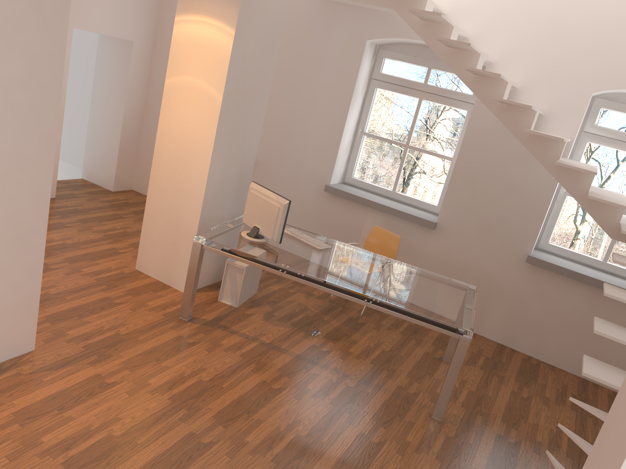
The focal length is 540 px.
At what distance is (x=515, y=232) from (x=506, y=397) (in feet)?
5.47

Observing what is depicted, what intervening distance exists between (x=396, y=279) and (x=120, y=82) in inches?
186

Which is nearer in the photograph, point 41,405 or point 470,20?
point 41,405

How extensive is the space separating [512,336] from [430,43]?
3.03 metres

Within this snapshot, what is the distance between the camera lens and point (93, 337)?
3.95m

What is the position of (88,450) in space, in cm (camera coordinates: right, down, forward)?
(-121, 117, 292)

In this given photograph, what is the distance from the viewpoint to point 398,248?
5447 millimetres

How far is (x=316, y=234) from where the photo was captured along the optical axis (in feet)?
16.8

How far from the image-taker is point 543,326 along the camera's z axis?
214 inches

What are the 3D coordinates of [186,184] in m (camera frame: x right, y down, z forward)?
(-1.11, -0.44, 4.78)

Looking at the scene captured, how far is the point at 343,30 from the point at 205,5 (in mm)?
1961

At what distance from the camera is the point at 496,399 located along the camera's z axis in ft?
14.8

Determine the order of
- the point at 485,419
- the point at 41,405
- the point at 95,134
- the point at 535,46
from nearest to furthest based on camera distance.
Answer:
the point at 41,405 → the point at 485,419 → the point at 535,46 → the point at 95,134

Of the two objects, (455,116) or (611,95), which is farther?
(455,116)

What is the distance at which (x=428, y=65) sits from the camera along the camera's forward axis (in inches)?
231

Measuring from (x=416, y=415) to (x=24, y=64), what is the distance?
3.41 metres

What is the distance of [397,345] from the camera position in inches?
198

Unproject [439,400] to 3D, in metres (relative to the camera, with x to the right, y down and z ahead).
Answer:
(0.92, 1.22, 3.97)

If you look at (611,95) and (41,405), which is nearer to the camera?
(41,405)

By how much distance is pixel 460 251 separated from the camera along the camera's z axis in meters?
5.69

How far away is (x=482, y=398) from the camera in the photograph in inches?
176

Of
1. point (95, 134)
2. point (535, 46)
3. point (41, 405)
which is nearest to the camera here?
point (41, 405)

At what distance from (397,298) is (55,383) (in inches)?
93.6
